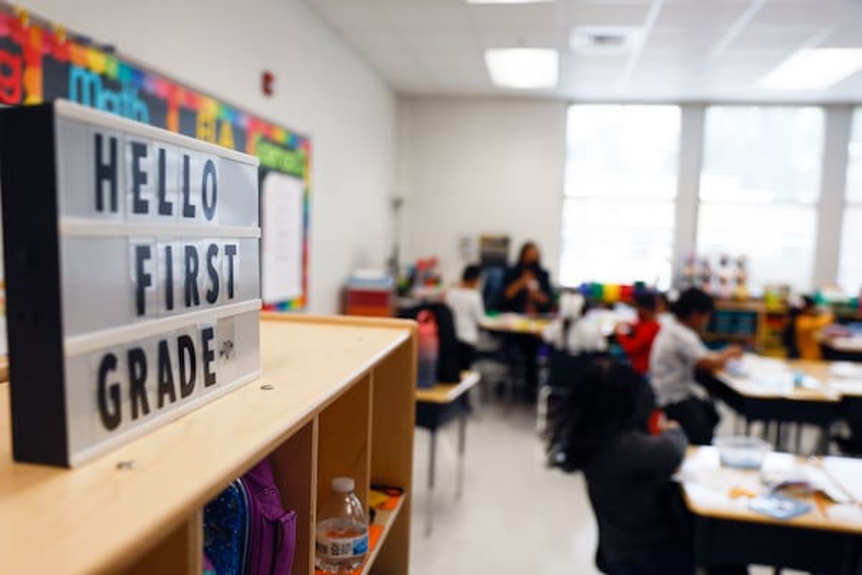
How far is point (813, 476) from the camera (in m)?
2.23
